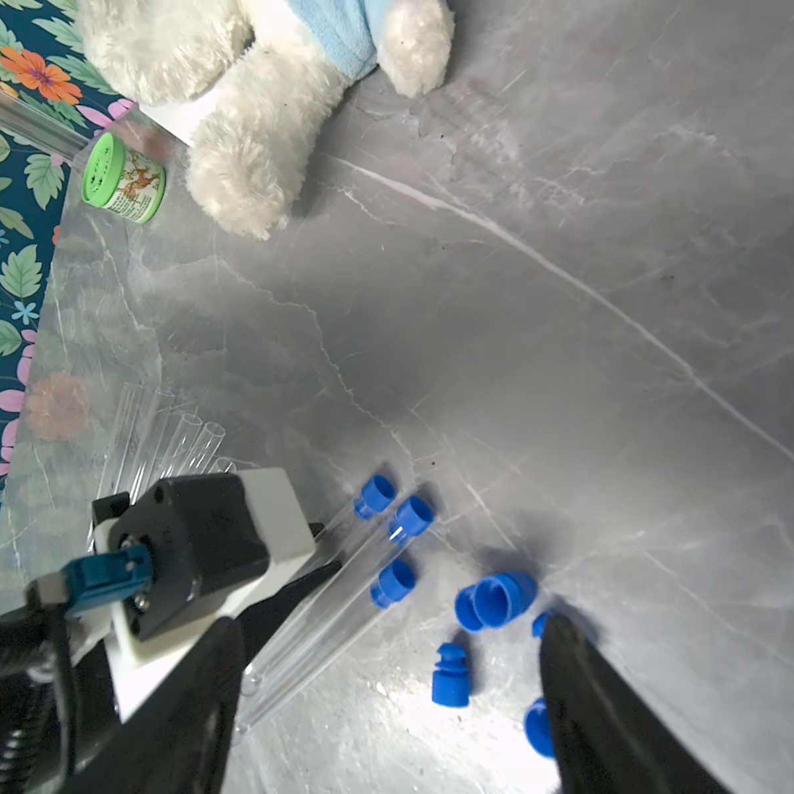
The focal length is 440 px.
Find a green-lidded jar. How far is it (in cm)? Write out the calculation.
Pixel: (126, 177)
Endpoints: (112, 211), (136, 151)
Apparent size = sqrt((136 - 112)**2 + (211 - 151)**2) = 65 px
True size ~ 6.0 cm
Distance from the camera = focal length * true size / apparent size = 440 * 6.0 / 65 = 40.6 cm
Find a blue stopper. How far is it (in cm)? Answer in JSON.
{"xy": [452, 685], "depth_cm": 18.3}
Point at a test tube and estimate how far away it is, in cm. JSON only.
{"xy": [394, 583], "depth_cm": 20.6}
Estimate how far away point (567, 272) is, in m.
0.198
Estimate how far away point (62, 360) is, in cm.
56.2
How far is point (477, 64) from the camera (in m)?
0.247
